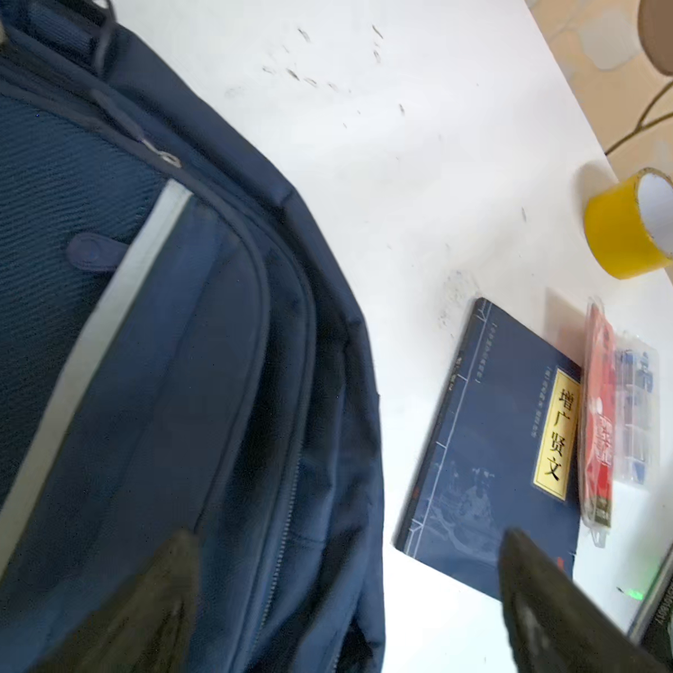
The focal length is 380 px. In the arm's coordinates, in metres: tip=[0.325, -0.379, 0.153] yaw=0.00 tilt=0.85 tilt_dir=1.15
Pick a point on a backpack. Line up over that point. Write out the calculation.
Backpack: pixel (98, 436)
Going straight down, the gripper lands at: (280, 511)
Offset right in the image ≈ -0.067 m
Offset up in the image ≈ 0.027 m
Image right, in the arm's axes = (cos(yaw), sin(yaw)) = (cos(0.00), sin(0.00)) = (1.000, 0.000)
Image up, in the arm's axes = (-sin(yaw), cos(yaw)) = (0.000, 1.000)
Move = offset right * image right + offset up * image up = -0.067 * (1.000, 0.000) + 0.027 * (0.000, 1.000) = (-0.067, 0.027) m
New position = tip + move = (0.325, -0.379) + (-0.067, 0.027) = (0.258, -0.352) m
Distance to move = sqrt((-0.067)^2 + 0.027^2) = 0.072 m
Already lined up (within 0.02 m)? 0.072 >= 0.02, so no
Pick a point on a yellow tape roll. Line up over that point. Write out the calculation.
Yellow tape roll: pixel (637, 222)
Going straight down, the gripper lands at: (280, 511)
Offset right in the image ≈ 0.314 m
Offset up in the image ≈ 0.206 m
Image right, in the arm's axes = (cos(yaw), sin(yaw)) = (cos(0.00), sin(0.00)) = (1.000, 0.000)
Image up, in the arm's axes = (-sin(yaw), cos(yaw)) = (0.000, 1.000)
Move = offset right * image right + offset up * image up = 0.314 * (1.000, 0.000) + 0.206 * (0.000, 1.000) = (0.314, 0.206) m
New position = tip + move = (0.325, -0.379) + (0.314, 0.206) = (0.639, -0.173) m
Distance to move = sqrt(0.314^2 + 0.206^2) = 0.376 m
Already lined up (within 0.02 m)? 0.376 >= 0.02, so no
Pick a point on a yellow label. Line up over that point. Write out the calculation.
Yellow label: pixel (562, 419)
Going straight down, the gripper lands at: (280, 511)
Offset right in the image ≈ 0.249 m
Offset up in the image ≈ 0.046 m
Image right, in the arm's axes = (cos(yaw), sin(yaw)) = (cos(0.00), sin(0.00)) = (1.000, 0.000)
Image up, in the arm's axes = (-sin(yaw), cos(yaw)) = (0.000, 1.000)
Move = offset right * image right + offset up * image up = 0.249 * (1.000, 0.000) + 0.046 * (0.000, 1.000) = (0.249, 0.046) m
New position = tip + move = (0.325, -0.379) + (0.249, 0.046) = (0.574, -0.333) m
Distance to move = sqrt(0.249^2 + 0.046^2) = 0.253 m
Already lined up (within 0.02 m)? 0.253 >= 0.02, so no
